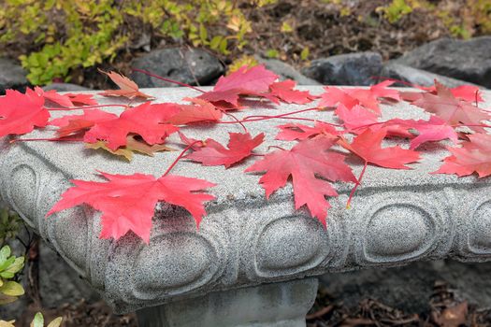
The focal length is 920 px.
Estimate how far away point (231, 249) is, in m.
0.705
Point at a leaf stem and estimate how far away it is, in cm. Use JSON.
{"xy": [82, 107], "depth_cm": 90.4}
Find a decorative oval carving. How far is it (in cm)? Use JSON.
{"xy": [172, 262], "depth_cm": 68.0}
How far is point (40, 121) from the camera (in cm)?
85.1
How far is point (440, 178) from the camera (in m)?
0.765
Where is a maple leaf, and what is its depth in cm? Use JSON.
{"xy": [134, 200], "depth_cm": 66.7}
